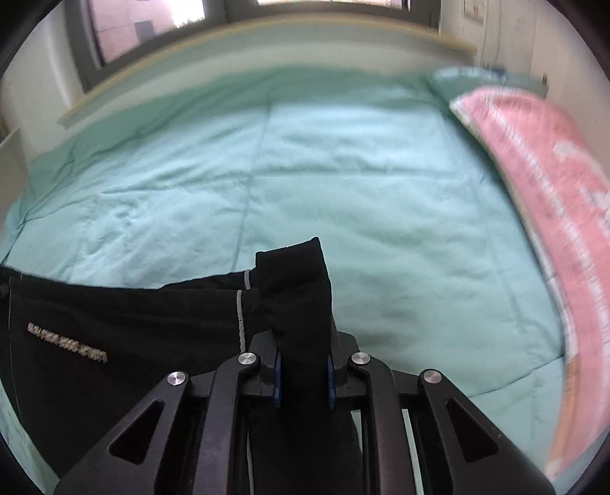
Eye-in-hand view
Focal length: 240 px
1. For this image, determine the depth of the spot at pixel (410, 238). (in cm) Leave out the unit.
27.4
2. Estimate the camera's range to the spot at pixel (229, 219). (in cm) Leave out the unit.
30.4
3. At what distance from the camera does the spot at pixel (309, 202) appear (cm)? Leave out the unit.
30.7
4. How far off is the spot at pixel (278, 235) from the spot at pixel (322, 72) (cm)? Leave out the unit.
48.1
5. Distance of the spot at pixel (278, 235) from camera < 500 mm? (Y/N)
Y
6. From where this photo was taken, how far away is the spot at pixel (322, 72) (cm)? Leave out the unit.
46.7
